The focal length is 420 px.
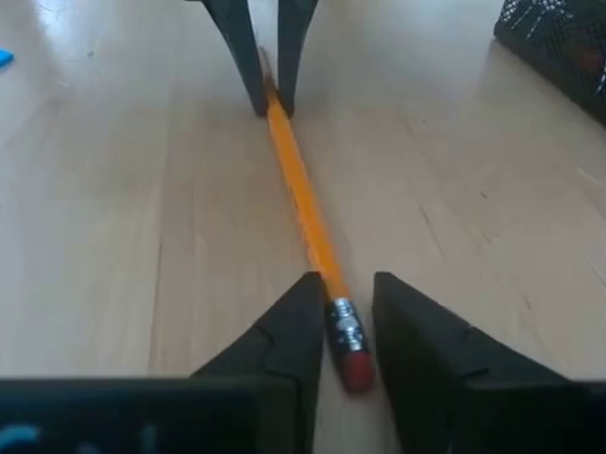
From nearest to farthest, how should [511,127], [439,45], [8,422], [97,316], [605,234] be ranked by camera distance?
[8,422], [97,316], [605,234], [511,127], [439,45]

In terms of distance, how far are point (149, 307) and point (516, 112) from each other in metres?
0.17

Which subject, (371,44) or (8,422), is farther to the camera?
(371,44)

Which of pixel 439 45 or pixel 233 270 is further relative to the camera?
pixel 439 45

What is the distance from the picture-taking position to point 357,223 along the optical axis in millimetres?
135

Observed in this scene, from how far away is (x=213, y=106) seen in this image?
0.18 meters

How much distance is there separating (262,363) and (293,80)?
5.42 inches

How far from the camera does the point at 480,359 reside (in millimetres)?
62

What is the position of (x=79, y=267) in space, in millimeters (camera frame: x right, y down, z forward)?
(-65, 12, 122)

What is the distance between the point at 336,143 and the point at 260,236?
0.06m

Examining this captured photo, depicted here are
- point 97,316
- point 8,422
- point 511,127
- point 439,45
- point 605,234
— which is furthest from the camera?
point 439,45

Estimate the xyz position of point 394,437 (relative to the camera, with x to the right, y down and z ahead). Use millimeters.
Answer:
(20, 47, 91)

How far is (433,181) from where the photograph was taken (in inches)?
5.95

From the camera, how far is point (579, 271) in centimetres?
12.2

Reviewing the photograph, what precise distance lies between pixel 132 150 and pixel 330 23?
157 millimetres

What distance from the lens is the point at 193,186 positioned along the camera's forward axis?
14.7 centimetres

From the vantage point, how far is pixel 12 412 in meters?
0.04

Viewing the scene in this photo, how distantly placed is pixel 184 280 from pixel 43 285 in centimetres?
3.9

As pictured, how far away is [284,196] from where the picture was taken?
0.14 metres

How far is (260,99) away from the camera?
172 mm

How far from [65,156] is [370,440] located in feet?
0.47

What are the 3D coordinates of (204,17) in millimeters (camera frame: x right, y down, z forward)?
(-60, -128, 255)

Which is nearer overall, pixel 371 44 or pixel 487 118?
pixel 487 118
